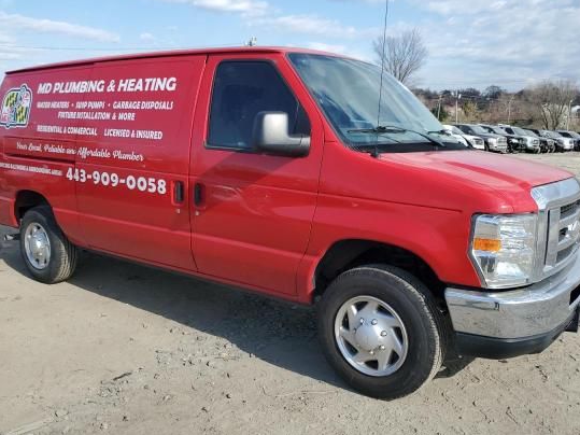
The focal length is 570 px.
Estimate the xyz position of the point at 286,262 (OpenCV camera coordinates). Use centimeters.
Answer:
(-2, 30, 379)

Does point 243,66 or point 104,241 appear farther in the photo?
point 104,241

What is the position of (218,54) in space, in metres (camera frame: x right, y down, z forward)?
(-0.53, -1.21, 4.23)

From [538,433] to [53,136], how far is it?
4.70 m

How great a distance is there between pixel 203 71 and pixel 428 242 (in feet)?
7.12

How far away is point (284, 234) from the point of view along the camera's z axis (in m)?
3.77

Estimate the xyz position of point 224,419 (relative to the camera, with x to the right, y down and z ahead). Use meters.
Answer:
(-0.38, 1.18, 3.29)

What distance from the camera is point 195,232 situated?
4258 millimetres

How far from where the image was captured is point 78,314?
16.4 ft

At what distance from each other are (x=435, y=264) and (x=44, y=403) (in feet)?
8.23

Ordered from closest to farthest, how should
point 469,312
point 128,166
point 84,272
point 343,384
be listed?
point 469,312, point 343,384, point 128,166, point 84,272

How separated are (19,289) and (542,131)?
44431 millimetres

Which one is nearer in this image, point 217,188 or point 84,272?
point 217,188

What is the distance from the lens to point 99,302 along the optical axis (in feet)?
17.6

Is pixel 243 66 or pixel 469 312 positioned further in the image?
pixel 243 66

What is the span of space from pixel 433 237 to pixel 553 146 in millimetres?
41084

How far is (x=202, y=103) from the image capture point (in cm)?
421

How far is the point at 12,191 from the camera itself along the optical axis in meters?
5.96

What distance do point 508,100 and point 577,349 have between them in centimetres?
8117

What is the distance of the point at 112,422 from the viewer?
3.25 meters

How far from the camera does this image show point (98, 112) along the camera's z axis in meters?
4.95

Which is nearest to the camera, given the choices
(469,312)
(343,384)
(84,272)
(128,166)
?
(469,312)

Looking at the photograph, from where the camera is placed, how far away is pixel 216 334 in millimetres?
4576
